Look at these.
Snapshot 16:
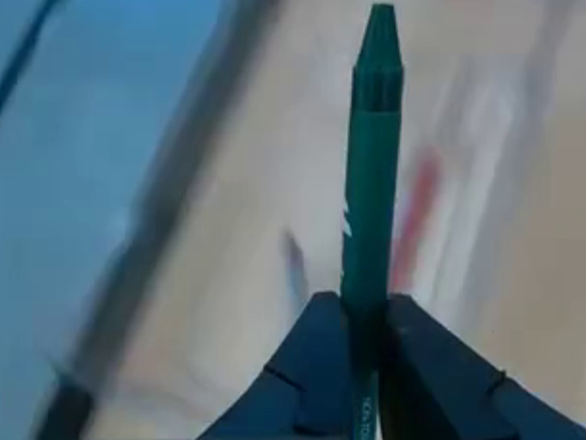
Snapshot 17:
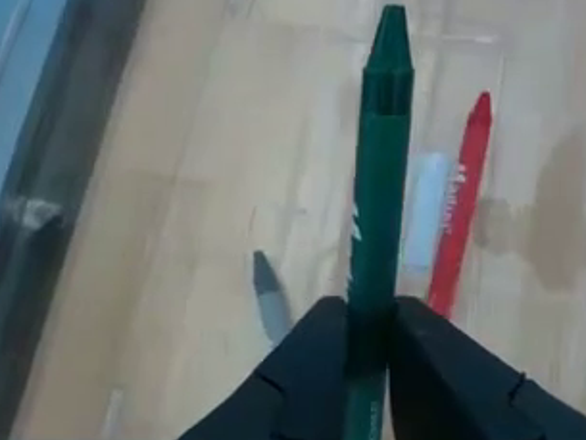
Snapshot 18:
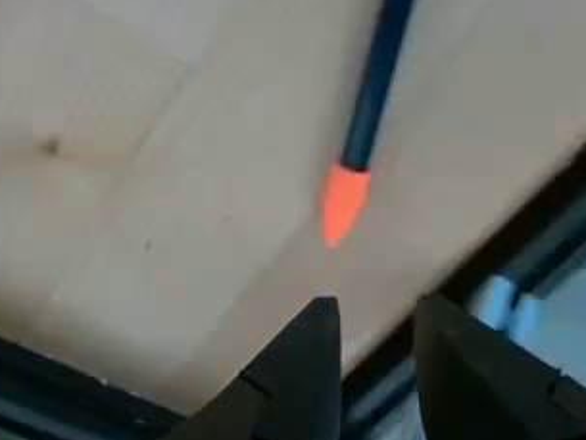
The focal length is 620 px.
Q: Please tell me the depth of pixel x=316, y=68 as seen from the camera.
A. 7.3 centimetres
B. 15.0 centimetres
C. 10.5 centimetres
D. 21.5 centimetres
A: B.
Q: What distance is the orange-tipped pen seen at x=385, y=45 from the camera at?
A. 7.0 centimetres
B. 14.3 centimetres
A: B.
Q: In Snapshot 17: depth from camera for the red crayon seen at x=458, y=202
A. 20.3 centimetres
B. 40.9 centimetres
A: A.
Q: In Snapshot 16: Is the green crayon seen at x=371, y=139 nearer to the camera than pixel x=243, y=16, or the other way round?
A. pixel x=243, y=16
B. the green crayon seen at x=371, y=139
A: B.
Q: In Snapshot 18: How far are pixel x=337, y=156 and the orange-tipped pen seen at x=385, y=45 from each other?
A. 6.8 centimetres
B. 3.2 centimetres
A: B.
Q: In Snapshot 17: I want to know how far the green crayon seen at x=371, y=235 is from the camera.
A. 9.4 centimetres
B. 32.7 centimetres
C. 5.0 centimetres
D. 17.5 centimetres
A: A.
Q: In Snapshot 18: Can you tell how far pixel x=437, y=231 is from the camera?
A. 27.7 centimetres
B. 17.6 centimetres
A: B.
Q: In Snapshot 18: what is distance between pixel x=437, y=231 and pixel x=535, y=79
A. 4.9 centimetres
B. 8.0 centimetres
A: A.
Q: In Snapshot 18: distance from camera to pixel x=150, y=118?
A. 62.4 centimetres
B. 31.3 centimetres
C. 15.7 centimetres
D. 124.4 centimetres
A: C.
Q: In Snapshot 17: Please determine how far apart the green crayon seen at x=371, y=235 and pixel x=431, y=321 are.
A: 1.6 centimetres
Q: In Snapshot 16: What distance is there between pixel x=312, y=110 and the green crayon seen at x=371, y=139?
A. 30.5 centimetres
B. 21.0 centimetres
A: A.
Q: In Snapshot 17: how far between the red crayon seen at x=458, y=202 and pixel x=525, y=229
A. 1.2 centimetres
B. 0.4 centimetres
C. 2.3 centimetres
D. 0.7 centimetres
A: C.
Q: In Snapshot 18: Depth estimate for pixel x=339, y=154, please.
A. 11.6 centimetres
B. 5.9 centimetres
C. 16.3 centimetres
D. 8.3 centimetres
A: C.
